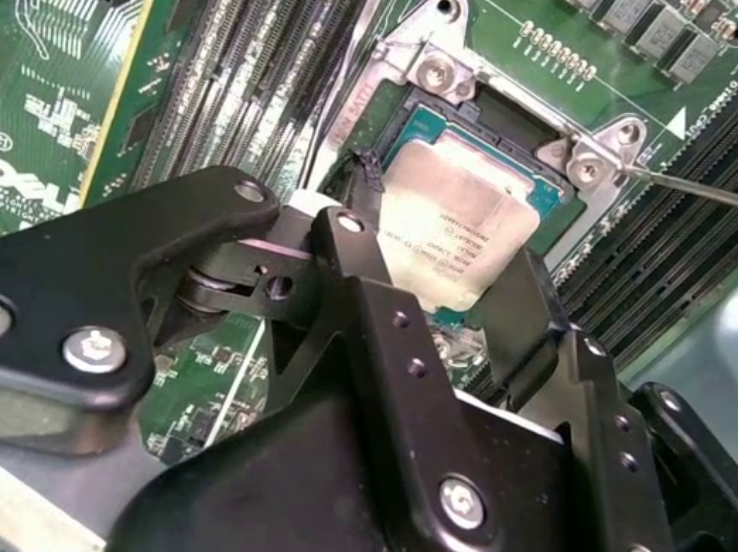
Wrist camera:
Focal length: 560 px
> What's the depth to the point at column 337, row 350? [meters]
about 0.093 meters
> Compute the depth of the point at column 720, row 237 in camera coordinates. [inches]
about 6.0 inches
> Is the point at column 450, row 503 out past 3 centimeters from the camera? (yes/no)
yes
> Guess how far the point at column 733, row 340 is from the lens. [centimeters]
about 16.2 centimeters
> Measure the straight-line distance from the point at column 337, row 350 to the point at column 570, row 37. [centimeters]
about 9.4 centimeters
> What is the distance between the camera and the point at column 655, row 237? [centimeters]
about 15.6 centimeters
